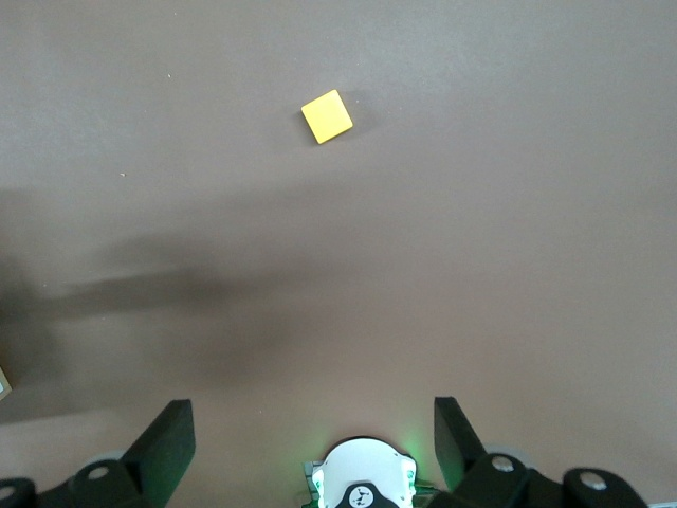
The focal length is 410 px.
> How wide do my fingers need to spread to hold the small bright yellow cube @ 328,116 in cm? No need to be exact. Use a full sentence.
Width-wise, the small bright yellow cube @ 328,116 comes in at 5 cm.
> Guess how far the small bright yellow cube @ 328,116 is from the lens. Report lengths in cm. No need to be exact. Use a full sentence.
The image puts the small bright yellow cube @ 328,116 at a depth of 52 cm.
